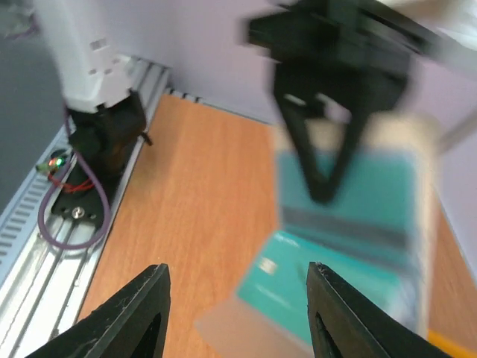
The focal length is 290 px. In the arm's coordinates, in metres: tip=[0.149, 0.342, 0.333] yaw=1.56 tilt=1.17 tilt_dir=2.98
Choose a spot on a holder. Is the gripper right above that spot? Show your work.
Holder: pixel (421, 171)
Spot straight below the gripper: below the image
Error right in the image ≈ 0.089 m
Error up in the image ≈ 0.060 m
Image right, in the arm's axes = (cos(yaw), sin(yaw)) = (cos(1.56), sin(1.56)) = (0.011, 1.000)
Image up, in the arm's axes = (-sin(yaw), cos(yaw)) = (-1.000, 0.011)
Move = error right × image right + error up × image up = 0.089 × (0.011, 1.000) + 0.060 × (-1.000, 0.011) = (-0.059, 0.090) m
Target = tip + move = (0.149, 0.342) + (-0.059, 0.090) = (0.090, 0.432) m
Length of the move = √((-0.059)² + 0.090²) = 0.108 m
Lined up (within 0.02 m)? 0.108 ≥ 0.02, so no
